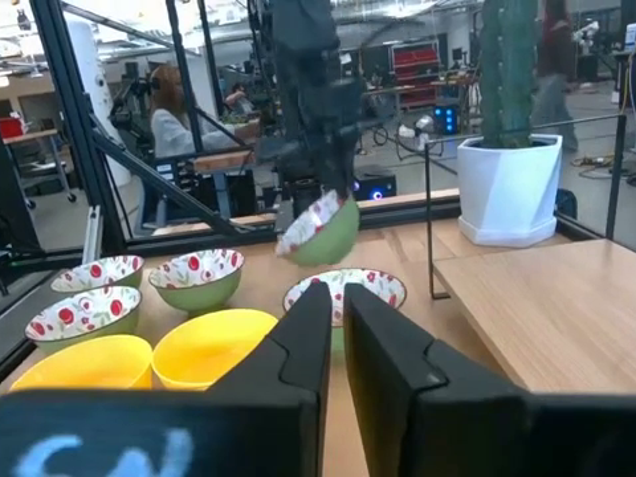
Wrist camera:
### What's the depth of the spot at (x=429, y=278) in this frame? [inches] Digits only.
22.2

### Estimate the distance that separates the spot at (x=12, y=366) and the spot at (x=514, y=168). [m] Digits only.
0.709

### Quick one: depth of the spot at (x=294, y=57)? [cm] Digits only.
43.8

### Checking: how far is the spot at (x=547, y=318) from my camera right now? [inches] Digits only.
15.7

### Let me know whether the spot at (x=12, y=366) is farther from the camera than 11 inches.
Yes

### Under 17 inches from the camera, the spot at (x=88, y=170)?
No

